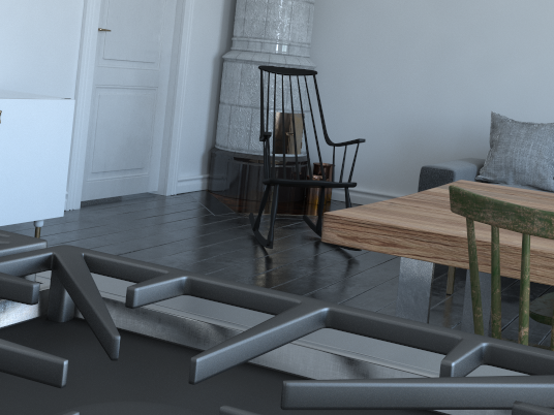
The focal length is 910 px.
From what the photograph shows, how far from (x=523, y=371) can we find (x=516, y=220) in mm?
1304

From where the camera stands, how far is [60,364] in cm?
34

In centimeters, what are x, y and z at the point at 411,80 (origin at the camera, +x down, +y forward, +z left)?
(-96, 678, -102)

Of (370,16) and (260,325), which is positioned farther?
(370,16)

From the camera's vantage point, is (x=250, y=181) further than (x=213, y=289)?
Yes

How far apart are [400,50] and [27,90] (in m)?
2.87

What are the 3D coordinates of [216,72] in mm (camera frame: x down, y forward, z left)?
(-1034, 6974, 468)

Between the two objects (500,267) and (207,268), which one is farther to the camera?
(207,268)

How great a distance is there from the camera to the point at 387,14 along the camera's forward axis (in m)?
6.82

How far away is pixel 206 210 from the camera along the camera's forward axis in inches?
244

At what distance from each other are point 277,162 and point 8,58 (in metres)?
2.29

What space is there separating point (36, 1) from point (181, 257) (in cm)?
174

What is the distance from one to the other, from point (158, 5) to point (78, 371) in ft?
19.9

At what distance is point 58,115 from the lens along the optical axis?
4695mm

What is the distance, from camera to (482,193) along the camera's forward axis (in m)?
2.60

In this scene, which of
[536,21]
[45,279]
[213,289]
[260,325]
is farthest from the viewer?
[536,21]

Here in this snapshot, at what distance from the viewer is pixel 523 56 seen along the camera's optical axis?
6.37 m

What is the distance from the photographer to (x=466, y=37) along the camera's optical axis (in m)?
6.55

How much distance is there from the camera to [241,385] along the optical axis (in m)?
0.45

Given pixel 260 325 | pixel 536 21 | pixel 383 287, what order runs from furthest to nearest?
pixel 536 21, pixel 383 287, pixel 260 325

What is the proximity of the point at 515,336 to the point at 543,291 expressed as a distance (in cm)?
92

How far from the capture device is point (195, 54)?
263 inches

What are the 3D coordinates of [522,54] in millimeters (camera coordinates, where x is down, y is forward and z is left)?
(-1089, 6371, -1762)
